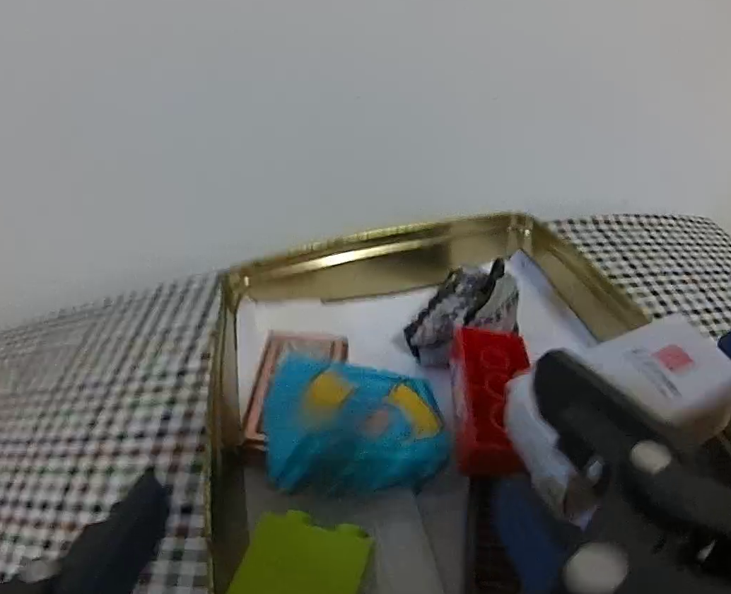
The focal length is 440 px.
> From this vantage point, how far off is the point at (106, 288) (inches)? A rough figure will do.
Estimated at 13 in.
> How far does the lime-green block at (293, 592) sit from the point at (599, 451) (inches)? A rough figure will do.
My estimate is 4 in.
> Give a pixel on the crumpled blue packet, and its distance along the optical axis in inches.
(357, 436), 7 in
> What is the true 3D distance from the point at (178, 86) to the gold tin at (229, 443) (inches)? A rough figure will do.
About 9 in.
